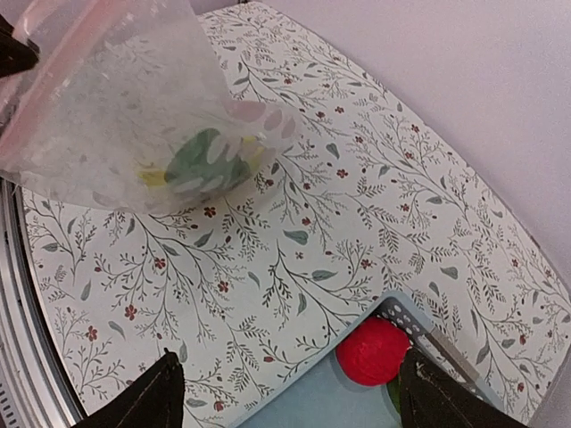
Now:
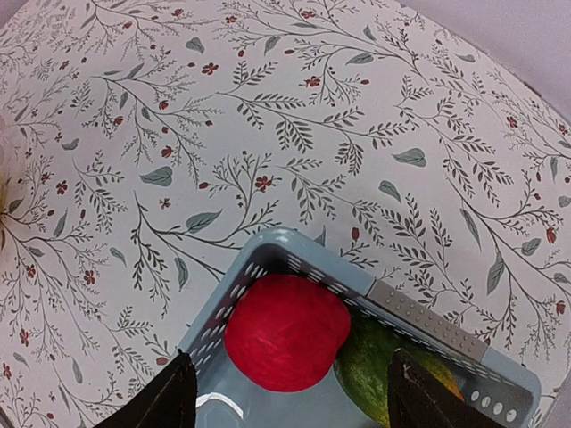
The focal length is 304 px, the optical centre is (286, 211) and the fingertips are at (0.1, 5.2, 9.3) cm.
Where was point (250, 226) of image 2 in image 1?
[353, 287]
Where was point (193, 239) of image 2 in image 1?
[314, 285]
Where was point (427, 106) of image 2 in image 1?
[466, 242]
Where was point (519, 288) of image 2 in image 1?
[496, 366]
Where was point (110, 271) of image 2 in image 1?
[244, 287]
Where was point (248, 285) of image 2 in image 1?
[363, 319]
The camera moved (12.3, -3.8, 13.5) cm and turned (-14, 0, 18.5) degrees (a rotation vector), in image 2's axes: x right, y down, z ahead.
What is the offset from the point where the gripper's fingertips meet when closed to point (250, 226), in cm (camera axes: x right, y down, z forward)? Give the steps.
Same point in image 1: (353, 287)
Lens distortion: small
Corrected for the turn = (353, 287) rotated by (14, 0, -18.5) degrees = (360, 188)
Shift in x = 360 − 250 = 110 px
Pixels from centre = 360 − 286 = 74 px
Depth = (focal length × move right − pixels from centre × move ahead) / shift = (304 × 12.3 − 74 × 13.5) / 110 = (3739.2 − 999) / 110 = 2740.2 / 110 = 24.9 cm
Right of the camera = (x − centre x) × depth / focal length = (250 − 286) × 24.9 / 304 = -2.9 cm
Down from the camera = (y − centre y) × depth / focal length = (226 − 211) × 24.9 / 304 = 1.2 cm
Offset = (right, down, depth) − fingertips = (-2.9, 1.2, 24.9) − (0.1, 5.2, 9.3) = (-3.0, -4.0, 15.6) cm
Between the fingers? no
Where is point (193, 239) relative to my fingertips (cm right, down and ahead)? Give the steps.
Same point in image 1: (314, 285)
Lens distortion: small
Corrected for the turn = (314, 285) rotated by (14, 0, -18.5) degrees = (323, 198)
Shift in x = 323 − 193 = 130 px
Pixels from centre = 323 − 286 = 37 px
Depth = (focal length × move right − pixels from centre × move ahead) / shift = (304 × 12.3 − 37 × 13.5) / 130 = (3739.2 − 499.5) / 130 = 3239.7 / 130 = 24.9 cm
Right of the camera ≈ -7.9 cm
Down from the camera ≈ 2.3 cm
Offset = (right, down, depth) − fingertips = (-7.9, 2.3, 24.9) − (0.1, 5.2, 9.3) = (-8.0, -2.9, 15.6) cm
Between the fingers? no
